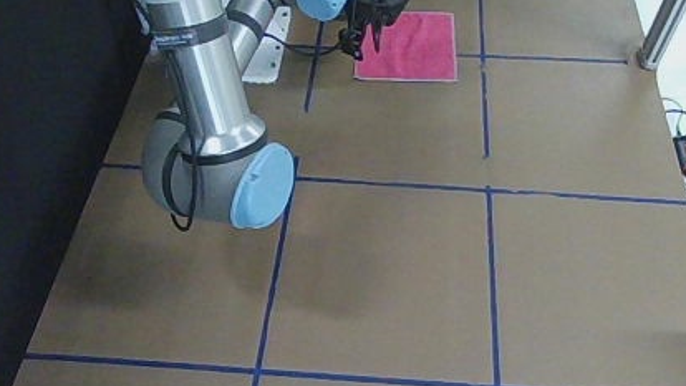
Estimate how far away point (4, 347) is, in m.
1.145
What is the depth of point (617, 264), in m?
1.144
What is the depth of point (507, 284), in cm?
111.7
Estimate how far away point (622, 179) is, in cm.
125.3
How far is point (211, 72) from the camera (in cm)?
72.5
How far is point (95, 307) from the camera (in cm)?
109.0
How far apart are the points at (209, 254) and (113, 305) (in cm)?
18.8
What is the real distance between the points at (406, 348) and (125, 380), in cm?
47.2
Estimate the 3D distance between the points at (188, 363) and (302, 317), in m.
0.205
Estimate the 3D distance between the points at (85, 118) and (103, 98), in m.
0.114
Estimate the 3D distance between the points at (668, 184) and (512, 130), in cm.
33.3
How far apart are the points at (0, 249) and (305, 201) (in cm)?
55.4
